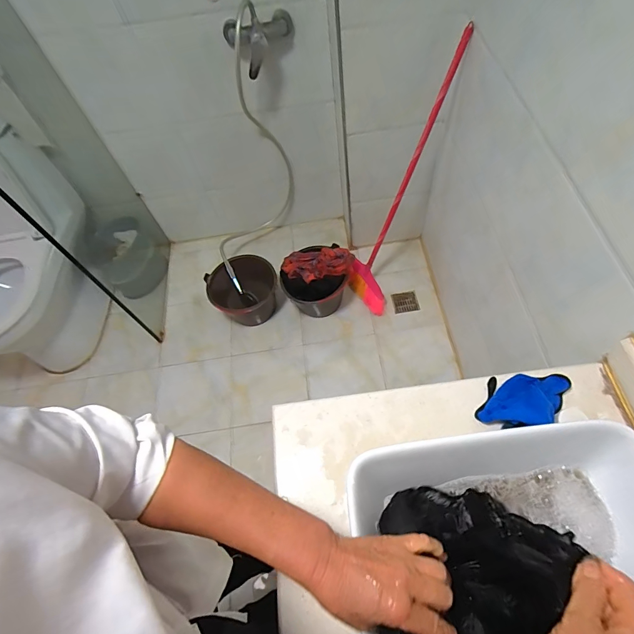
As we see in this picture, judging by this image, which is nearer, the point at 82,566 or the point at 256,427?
the point at 82,566

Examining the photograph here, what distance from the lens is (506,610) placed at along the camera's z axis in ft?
1.12

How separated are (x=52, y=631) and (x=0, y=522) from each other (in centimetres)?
6.3

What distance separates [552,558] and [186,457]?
0.34 m

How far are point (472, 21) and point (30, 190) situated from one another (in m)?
1.50

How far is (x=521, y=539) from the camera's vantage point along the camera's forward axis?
1.045 feet

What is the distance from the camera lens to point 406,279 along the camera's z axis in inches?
64.28

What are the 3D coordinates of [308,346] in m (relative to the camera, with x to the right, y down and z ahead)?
(-0.029, 0.127, 1.528)

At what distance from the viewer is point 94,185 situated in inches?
62.72

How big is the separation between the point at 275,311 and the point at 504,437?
4.167 feet

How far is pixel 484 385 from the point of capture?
1.955ft

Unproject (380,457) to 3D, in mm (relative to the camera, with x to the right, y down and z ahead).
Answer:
(80, 176, 448)

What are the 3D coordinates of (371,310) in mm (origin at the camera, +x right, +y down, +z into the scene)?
(233, -23, 1551)

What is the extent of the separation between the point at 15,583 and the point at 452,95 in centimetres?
140.9

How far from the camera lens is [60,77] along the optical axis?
1.38 metres

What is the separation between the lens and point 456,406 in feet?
1.93

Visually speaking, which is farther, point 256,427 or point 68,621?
point 256,427

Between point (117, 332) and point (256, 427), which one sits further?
point (117, 332)

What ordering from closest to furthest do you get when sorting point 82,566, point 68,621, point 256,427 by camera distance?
1. point 68,621
2. point 82,566
3. point 256,427

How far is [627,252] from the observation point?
0.56m

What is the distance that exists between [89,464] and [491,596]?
40.0cm

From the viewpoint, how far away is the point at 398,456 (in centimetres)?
44.7

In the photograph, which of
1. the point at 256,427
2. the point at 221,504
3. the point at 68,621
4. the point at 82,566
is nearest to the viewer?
the point at 68,621
